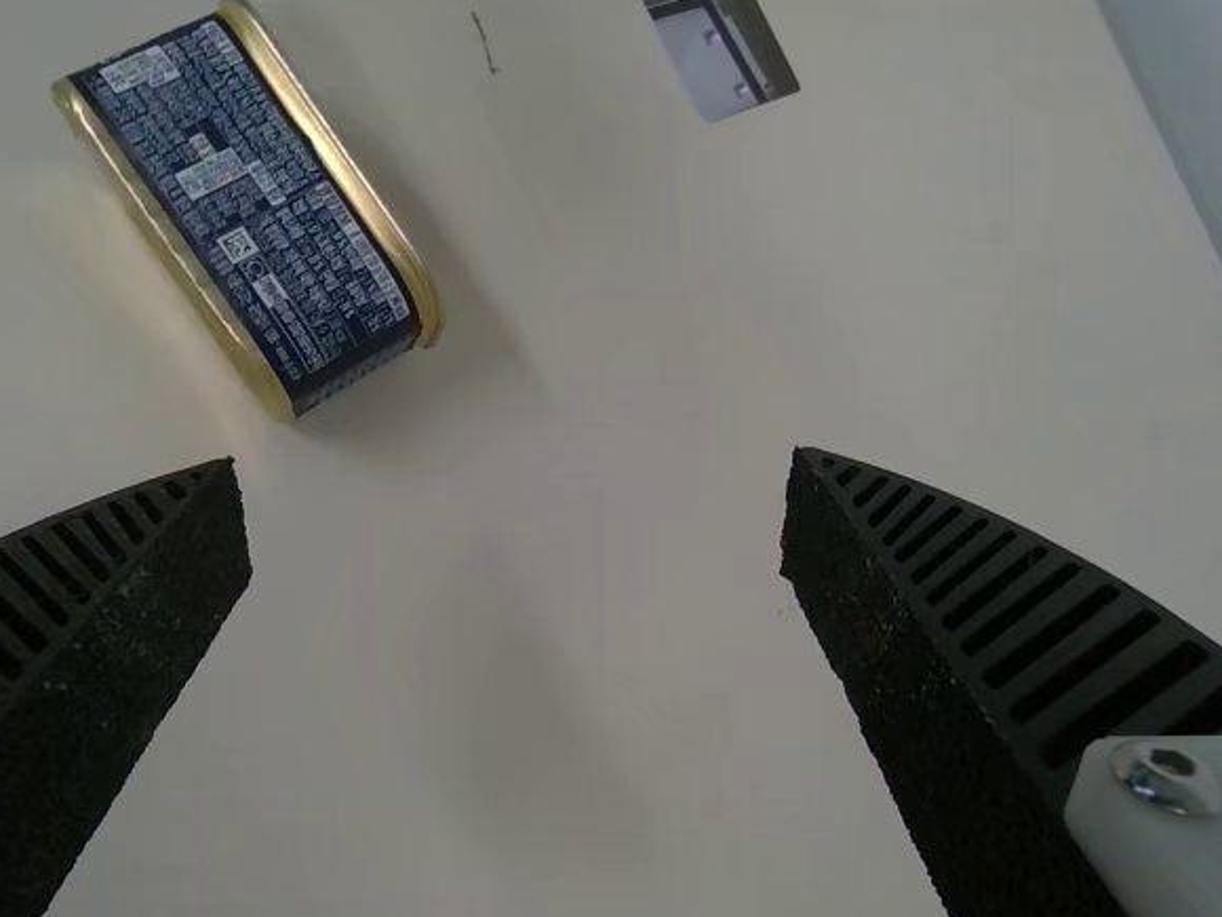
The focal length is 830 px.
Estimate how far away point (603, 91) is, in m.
0.303
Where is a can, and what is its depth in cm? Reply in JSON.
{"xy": [249, 211], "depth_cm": 19.9}
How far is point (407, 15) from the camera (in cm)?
28.2
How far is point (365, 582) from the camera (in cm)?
25.2
